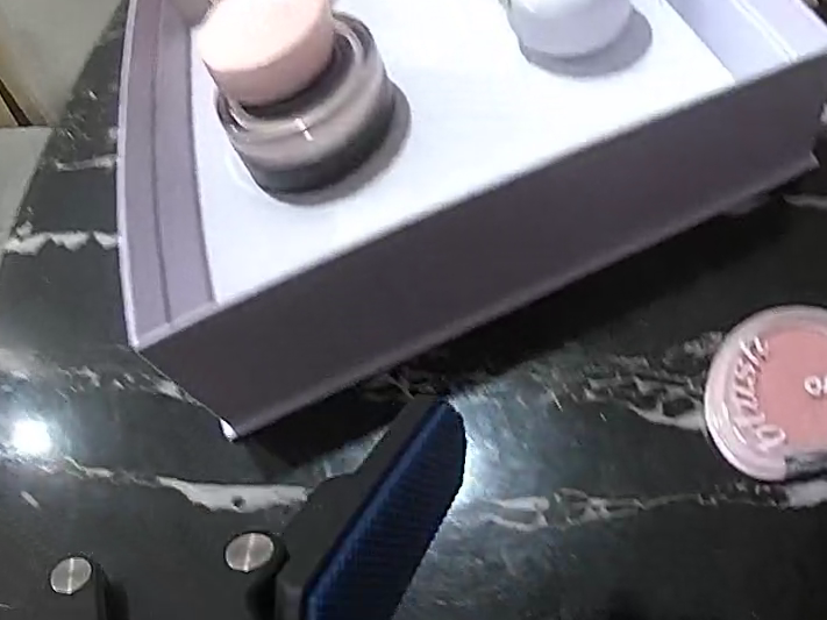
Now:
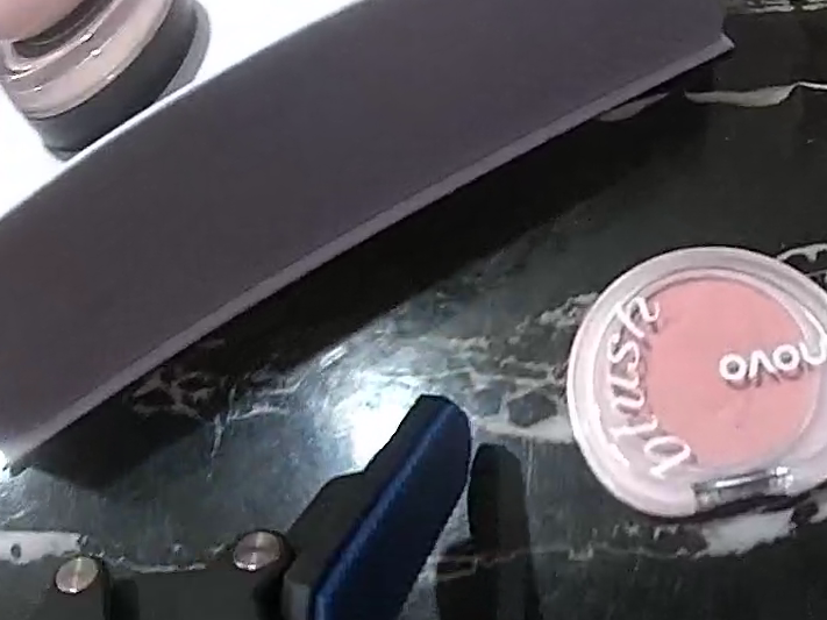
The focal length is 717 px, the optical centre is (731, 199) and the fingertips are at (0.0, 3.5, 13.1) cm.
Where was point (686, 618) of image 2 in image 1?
[772, 546]
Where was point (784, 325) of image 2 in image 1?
out of view
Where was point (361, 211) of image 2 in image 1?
[547, 271]
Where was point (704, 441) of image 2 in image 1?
[793, 431]
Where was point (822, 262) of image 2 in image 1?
out of view
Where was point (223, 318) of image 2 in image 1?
[444, 337]
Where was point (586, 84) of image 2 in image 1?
[714, 191]
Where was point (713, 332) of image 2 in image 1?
[801, 362]
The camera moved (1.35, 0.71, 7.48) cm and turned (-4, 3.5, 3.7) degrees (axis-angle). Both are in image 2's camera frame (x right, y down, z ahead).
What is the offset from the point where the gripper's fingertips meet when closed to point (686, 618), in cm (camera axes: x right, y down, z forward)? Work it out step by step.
Match in image 1: (772, 546)
Lens distortion: too large to triangulate
Estimated depth: about 11.1 cm
Right of the camera: about -0.8 cm
Down from the camera: about 7.4 cm
Offset = (right, down, depth) - fingertips = (-0.8, 7.4, 11.1) - (0.0, 3.5, 13.1) = (-0.8, 3.9, -2.0) cm
Between the fingers? no
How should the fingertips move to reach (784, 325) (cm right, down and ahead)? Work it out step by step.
Match in image 1: out of view, so can't triangulate
Estimated depth: about 13.4 cm
Right of the camera = (x - centre x) * depth / focal length = (784 - 731) * 13.4 / 717 = 1.0 cm
Down from the camera = (y - centre y) * depth / focal length = (325 - 199) * 13.4 / 717 = 2.4 cm
Offset = (right, down, depth) - fingertips = (1.0, 2.4, 13.4) - (0.0, 3.5, 13.1) = (1.0, -1.1, 0.3) cm
Between the fingers? maybe
